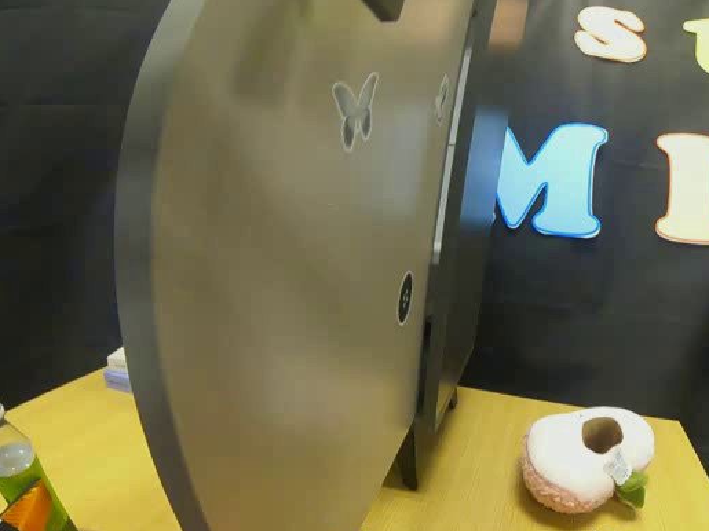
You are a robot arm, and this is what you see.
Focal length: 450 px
> Work out how far pixel 580,123 is from pixel 128,475. Give it in centimeters. Number only.
109.6
> Quick one: depth of pixel 489,102 in centimeters? Number only.
45.2
> Which has the lower depth value, pixel 673,315 or pixel 128,475?
pixel 128,475
> Tell me the distance from the viewpoint to pixel 574,260. Give it in centimeters. Number only.
81.0
> What's farther from the viewpoint: pixel 549,451 or pixel 580,123?
pixel 580,123
> Pixel 489,102 and pixel 673,315: distance in centimeters? Number only.
64.0
